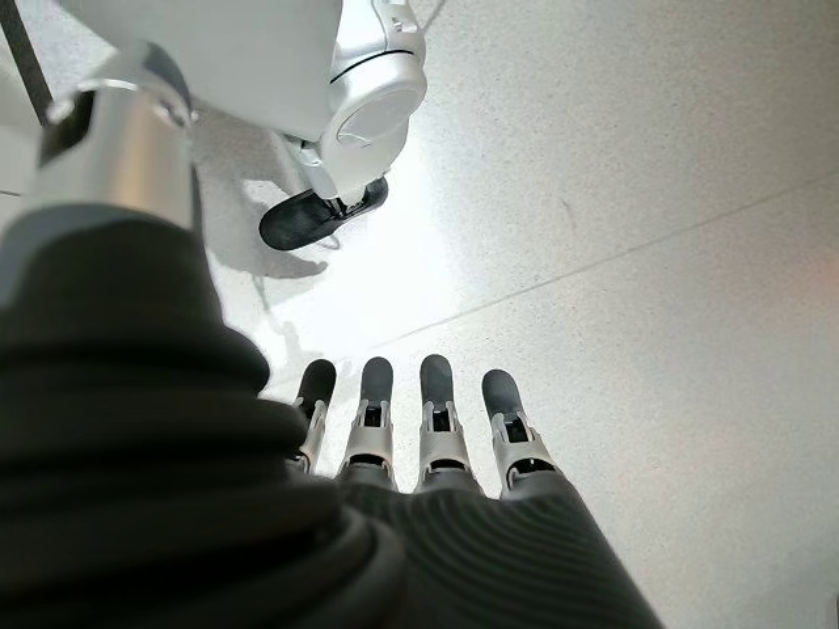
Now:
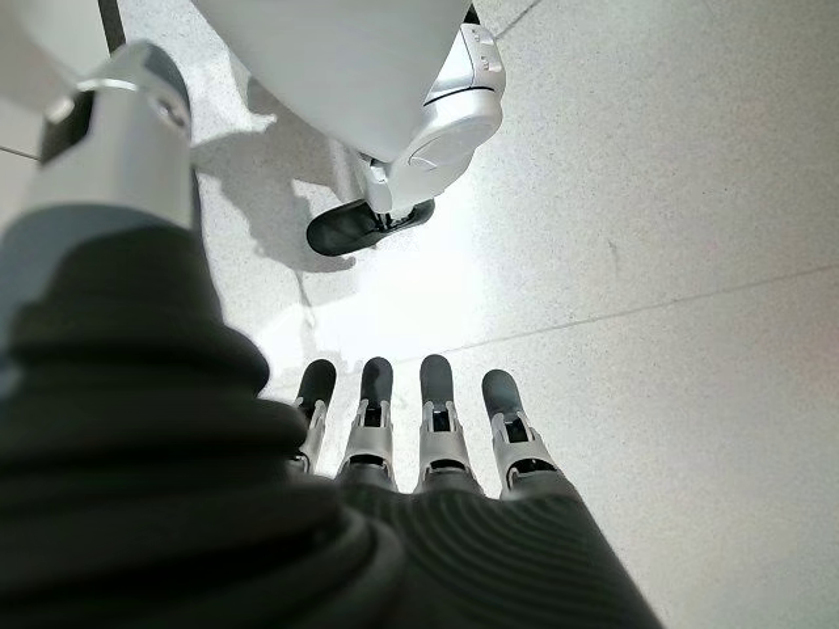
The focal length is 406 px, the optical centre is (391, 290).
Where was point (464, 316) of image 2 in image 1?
[433, 293]
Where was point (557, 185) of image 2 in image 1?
[506, 150]
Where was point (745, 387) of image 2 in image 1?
[705, 322]
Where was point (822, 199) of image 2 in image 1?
[756, 133]
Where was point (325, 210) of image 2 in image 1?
[275, 204]
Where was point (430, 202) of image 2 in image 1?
[382, 183]
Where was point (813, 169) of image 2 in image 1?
[745, 105]
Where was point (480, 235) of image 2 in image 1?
[437, 209]
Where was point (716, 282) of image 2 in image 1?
[667, 226]
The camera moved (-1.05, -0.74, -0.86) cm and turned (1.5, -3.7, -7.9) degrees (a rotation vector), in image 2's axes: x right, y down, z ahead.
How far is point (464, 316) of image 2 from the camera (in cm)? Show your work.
Same point in image 1: (433, 293)
Lens distortion: small
Corrected for the turn = (433, 293) rotated by (-1.5, 3.7, 7.9) degrees = (458, 311)
Disparity in x = 458 - 464 = -6 px, too small to triangulate
Depth ≈ 61.2 cm
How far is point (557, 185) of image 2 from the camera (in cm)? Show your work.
Same point in image 1: (506, 150)
Lens distortion: small
Corrected for the turn = (506, 150) rotated by (-1.5, 3.7, 7.9) degrees = (552, 178)
Disparity in y = 178 - 185 = -7 px, too small to triangulate
Depth ≈ 61.5 cm
